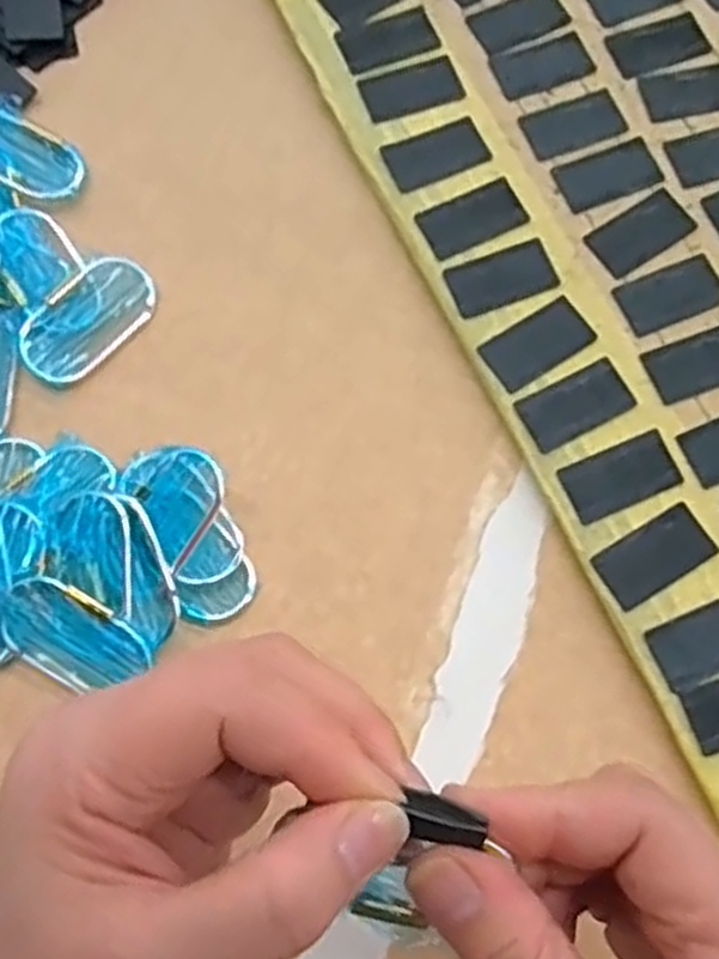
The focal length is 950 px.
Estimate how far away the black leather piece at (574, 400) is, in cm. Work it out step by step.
Edges: (527, 430), (622, 381)
Real size ≈ 4.1 cm
Size in pixels = √((622 − 527)² + (430 − 381)²) = 107 px
Distance = focal length × real size / size in pixels = 950 × 4.1 / 107 = 36.4 cm
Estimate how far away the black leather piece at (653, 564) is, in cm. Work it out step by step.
Edges: (606, 587), (701, 527)
Real size ≈ 4.1 cm
Size in pixels = √((701 − 606)² + (587 − 527)²) = 112 px
Distance = focal length × real size / size in pixels = 950 × 4.1 / 112 = 34.8 cm
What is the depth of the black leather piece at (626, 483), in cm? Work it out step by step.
Edges: (569, 499), (670, 454)
Real size ≈ 4.1 cm
Size in pixels = √((670 − 569)² + (499 − 454)²) = 111 px
Distance = focal length × real size / size in pixels = 950 × 4.1 / 111 = 35.1 cm
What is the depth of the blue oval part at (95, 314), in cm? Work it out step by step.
Edges: (30, 374), (145, 270)
Real size ≈ 6.1 cm
Size in pixels = √((145 − 30)² + (374 − 270)²) = 155 px
Distance = focal length × real size / size in pixels = 950 × 6.1 / 155 = 37.4 cm
